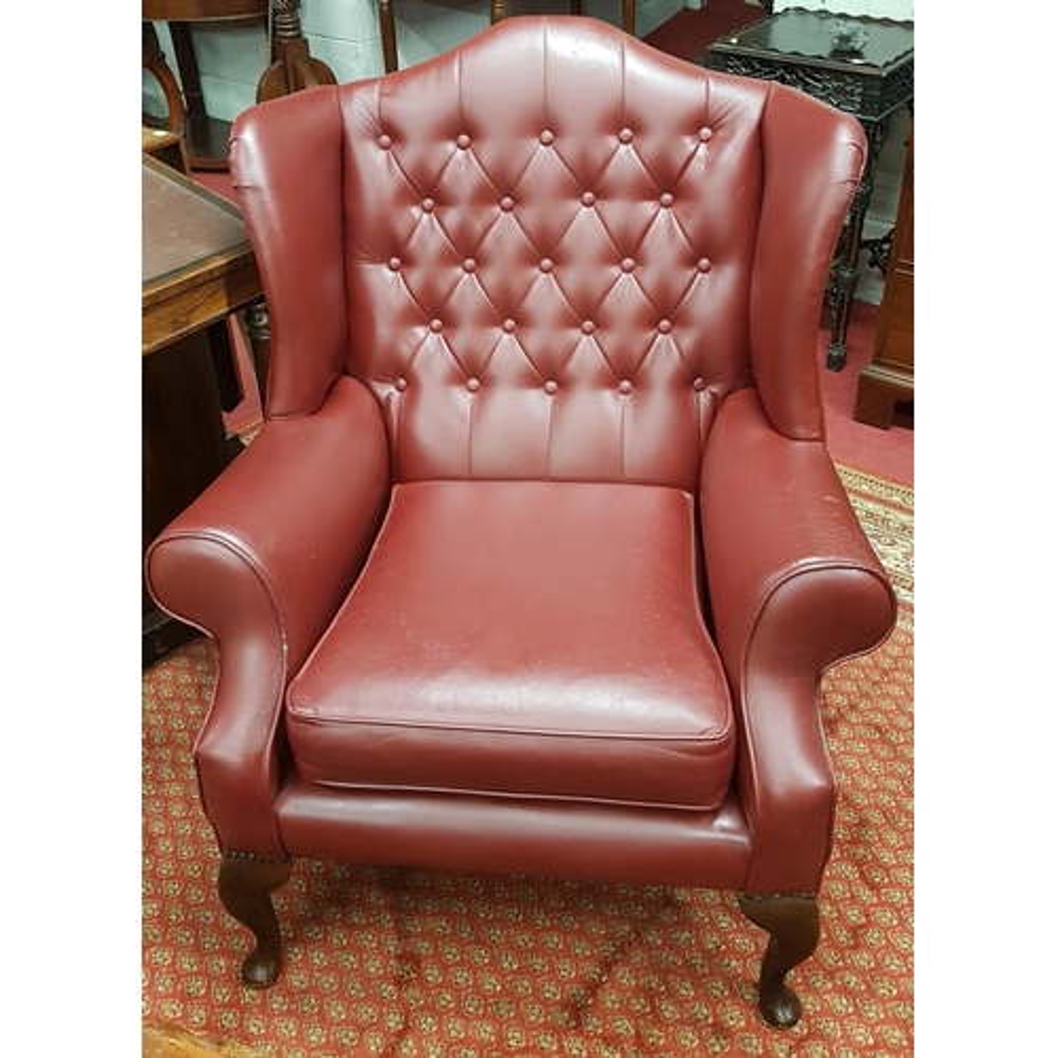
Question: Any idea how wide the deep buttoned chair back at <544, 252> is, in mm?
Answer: Probably around 740 millimetres.

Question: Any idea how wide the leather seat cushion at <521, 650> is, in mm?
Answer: Probably around 458 millimetres.

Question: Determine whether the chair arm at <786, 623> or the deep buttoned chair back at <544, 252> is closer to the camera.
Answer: The nearer one is the chair arm.

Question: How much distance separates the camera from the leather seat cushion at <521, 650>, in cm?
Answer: Somewhere near 178 centimetres.

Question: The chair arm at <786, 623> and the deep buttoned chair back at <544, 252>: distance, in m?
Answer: 0.66 metres or so.

